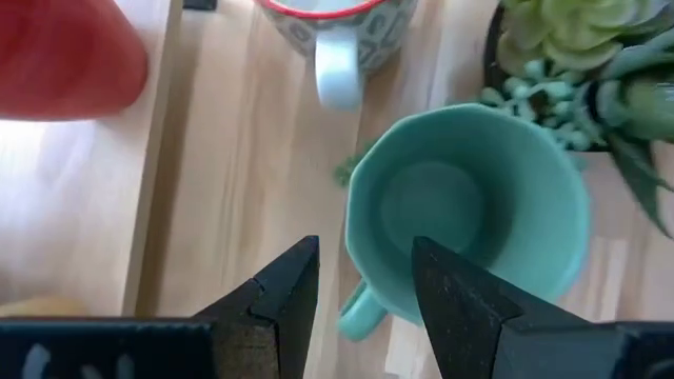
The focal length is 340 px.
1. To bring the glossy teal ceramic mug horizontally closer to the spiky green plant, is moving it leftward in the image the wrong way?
yes
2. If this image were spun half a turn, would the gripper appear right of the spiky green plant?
yes
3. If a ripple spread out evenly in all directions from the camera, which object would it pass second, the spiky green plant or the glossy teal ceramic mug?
the glossy teal ceramic mug
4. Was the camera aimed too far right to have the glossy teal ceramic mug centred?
no
